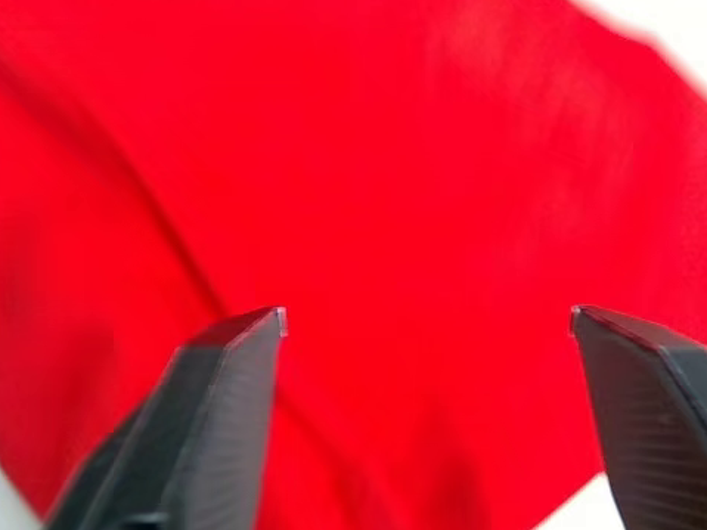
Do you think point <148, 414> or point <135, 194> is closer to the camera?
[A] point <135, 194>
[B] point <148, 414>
B
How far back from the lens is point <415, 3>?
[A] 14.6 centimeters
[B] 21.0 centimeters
B
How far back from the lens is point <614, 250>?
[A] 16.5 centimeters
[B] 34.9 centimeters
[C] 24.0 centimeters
A
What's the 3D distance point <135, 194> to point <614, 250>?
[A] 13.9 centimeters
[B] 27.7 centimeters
A
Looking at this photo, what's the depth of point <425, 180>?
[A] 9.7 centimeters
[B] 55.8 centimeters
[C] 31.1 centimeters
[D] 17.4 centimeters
D
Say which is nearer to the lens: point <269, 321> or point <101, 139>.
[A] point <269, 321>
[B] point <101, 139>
A
